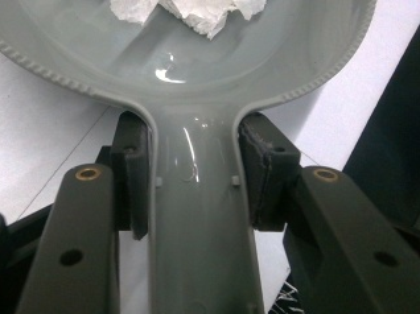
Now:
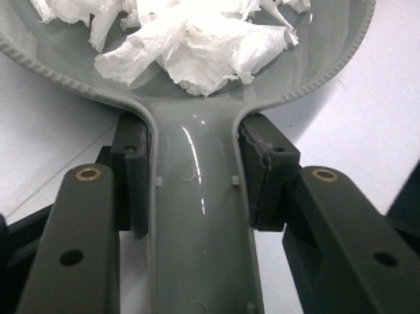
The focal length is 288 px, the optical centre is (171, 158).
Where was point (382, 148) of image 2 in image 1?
[344, 101]
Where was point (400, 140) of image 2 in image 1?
[360, 91]
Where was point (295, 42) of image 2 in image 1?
[260, 9]
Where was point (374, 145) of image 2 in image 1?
[338, 100]
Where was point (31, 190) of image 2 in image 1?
[38, 186]
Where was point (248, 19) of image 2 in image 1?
out of view
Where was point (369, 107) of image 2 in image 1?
hidden
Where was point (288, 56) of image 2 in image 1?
[255, 23]
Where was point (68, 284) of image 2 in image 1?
on the gripper
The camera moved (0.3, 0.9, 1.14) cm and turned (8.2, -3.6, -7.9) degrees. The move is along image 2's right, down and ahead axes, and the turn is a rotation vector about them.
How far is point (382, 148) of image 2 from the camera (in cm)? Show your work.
In image 1: (344, 101)
Lens distortion: small
Corrected for the turn = (344, 101) rotated by (-8.2, 3.6, 7.9) degrees = (371, 167)
Parallax in y = 167 - 148 = 19 px
Pixels from centre = 167 - 158 = 9 px
Depth = (focal length × move down - pixels from centre × move ahead) / parallax = (288 × 0.9 - 9 × 1.14) / 19 = (259.2 - 10.26) / 19 = 248.94 / 19 = 13.1 cm
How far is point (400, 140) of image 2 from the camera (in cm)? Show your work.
In image 1: (360, 91)
Lens distortion: small
Corrected for the turn = (360, 91) rotated by (-8.2, 3.6, 7.9) degrees = (388, 160)
Parallax in y = 160 - 140 = 20 px
Pixels from centre = 160 - 158 = 2 px
Depth = (focal length × move down - pixels from centre × move ahead) / parallax = (288 × 0.9 - 2 × 1.14) / 20 = (259.2 - 2.28) / 20 = 256.92 / 20 = 12.8 cm
